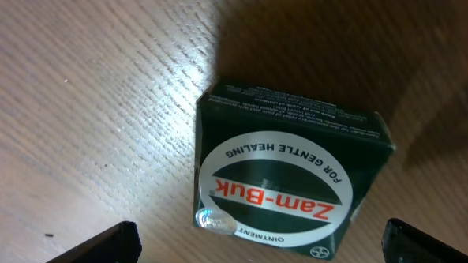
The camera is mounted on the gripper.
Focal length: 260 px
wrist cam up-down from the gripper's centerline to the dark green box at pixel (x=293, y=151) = 34 mm up
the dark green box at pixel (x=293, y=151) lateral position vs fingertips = 13 mm right
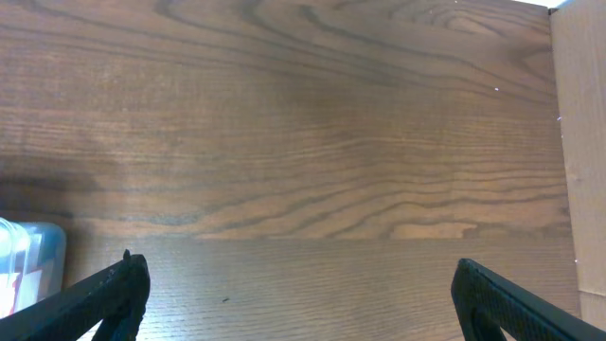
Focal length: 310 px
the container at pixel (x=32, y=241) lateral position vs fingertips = 215 mm left
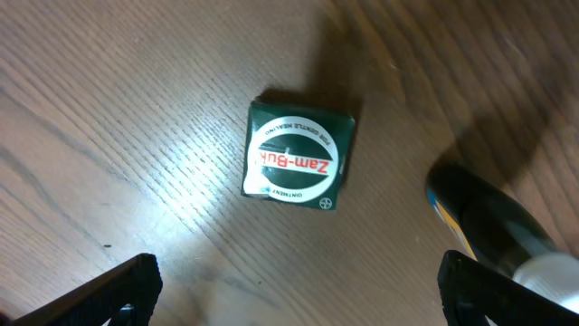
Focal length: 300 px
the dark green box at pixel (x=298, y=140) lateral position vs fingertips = 5 mm right
